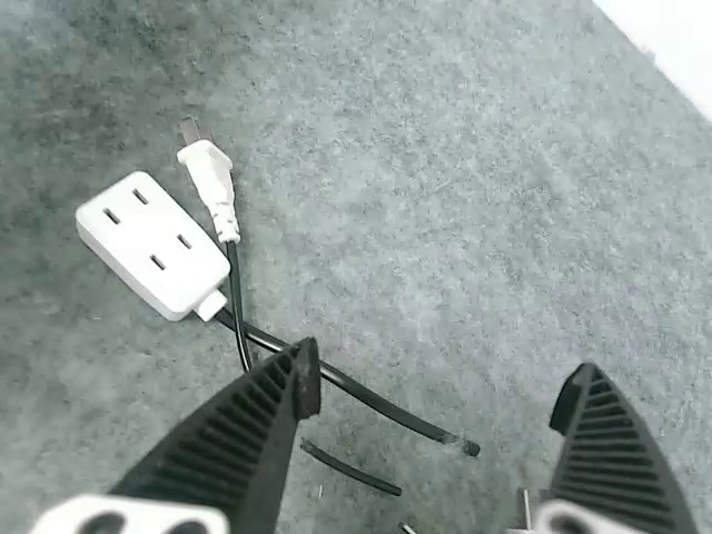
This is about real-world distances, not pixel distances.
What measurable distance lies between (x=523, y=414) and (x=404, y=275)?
3.23 inches

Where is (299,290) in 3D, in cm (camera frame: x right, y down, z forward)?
(-2.2, 1.2, 21.3)

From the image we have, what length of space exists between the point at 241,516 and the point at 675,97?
15.13 inches

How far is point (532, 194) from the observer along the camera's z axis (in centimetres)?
27.2

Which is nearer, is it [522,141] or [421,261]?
[421,261]

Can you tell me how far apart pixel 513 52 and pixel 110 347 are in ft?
0.891

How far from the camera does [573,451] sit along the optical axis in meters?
0.092

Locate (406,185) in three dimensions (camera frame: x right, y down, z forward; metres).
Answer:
(0.028, -0.038, 0.249)

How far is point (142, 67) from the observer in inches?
8.86

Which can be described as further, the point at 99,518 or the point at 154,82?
the point at 154,82

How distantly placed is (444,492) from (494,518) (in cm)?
2.5

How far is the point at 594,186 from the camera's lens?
0.289 meters

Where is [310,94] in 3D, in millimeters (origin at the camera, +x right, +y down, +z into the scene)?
(-20, -83, 249)

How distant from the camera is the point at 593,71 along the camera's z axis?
1.061ft

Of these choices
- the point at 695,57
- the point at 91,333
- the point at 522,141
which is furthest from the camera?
the point at 695,57

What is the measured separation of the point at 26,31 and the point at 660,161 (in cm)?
34.8

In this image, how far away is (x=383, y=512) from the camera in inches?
7.65

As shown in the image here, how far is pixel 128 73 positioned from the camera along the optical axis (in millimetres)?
222

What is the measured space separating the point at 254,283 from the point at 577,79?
244 mm

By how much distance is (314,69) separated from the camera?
25.4 cm

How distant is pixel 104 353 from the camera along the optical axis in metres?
0.182

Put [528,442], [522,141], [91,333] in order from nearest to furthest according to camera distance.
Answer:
[91,333]
[528,442]
[522,141]

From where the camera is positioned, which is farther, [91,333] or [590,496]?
[91,333]
